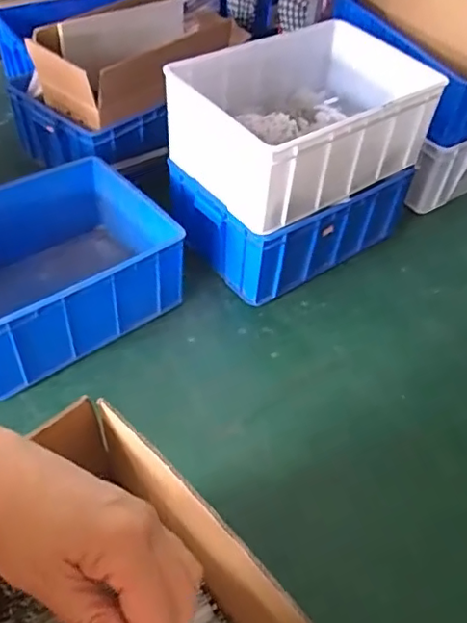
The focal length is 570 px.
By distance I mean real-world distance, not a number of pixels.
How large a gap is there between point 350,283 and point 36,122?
3.395ft

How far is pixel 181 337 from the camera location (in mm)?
1415

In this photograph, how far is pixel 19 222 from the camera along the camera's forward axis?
147.7 cm

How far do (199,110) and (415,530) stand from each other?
3.430ft

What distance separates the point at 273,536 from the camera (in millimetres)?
1090

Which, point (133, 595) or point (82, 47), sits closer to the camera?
point (133, 595)

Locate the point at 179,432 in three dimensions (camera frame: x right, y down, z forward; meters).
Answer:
(-0.116, 0.262, 1.238)

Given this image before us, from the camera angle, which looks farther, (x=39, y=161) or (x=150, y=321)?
(x=39, y=161)

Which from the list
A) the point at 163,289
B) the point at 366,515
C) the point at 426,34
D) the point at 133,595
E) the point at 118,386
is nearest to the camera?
the point at 133,595

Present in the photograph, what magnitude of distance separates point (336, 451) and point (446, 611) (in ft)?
1.256

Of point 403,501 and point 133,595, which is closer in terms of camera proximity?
point 133,595

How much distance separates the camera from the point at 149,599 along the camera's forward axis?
0.251 meters

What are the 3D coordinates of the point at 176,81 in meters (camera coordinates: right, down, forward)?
(-0.135, -0.548, 1.378)

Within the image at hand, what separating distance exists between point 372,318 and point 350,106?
570 millimetres

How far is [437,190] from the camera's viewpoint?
1.778 meters

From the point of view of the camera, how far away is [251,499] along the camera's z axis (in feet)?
3.769

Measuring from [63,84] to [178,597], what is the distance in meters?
1.606

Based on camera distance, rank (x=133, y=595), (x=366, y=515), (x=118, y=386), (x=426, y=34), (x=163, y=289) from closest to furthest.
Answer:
(x=133, y=595) < (x=366, y=515) < (x=118, y=386) < (x=163, y=289) < (x=426, y=34)

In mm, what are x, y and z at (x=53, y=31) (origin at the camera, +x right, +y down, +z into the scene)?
(-489, -763, 1589)

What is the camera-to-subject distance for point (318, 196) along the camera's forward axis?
1363mm

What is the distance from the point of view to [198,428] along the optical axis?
1.256m

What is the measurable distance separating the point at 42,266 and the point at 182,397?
0.579m

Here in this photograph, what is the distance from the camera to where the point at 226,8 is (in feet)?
6.674
